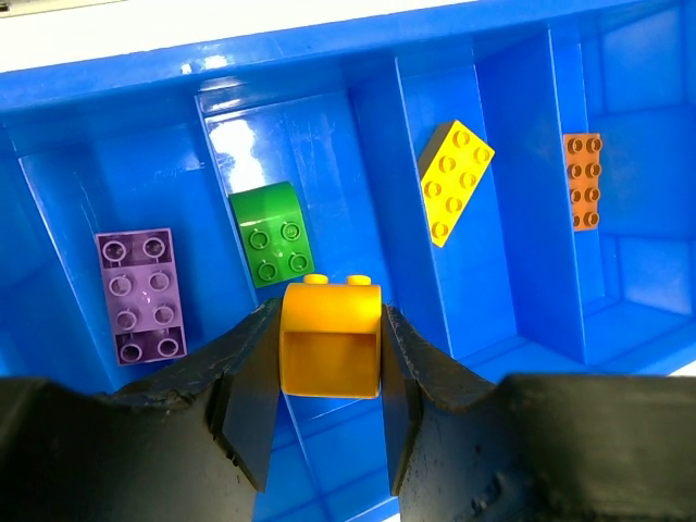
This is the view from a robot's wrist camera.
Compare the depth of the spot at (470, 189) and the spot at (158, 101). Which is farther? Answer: spot at (470, 189)
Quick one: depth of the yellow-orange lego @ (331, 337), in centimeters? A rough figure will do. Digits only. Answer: 14
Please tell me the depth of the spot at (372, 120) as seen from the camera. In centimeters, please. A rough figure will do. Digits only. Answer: 21
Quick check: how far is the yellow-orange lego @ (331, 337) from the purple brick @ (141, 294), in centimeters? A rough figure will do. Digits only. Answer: 10
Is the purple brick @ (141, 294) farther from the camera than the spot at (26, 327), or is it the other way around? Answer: purple brick @ (141, 294)
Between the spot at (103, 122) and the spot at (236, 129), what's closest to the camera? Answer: spot at (103, 122)
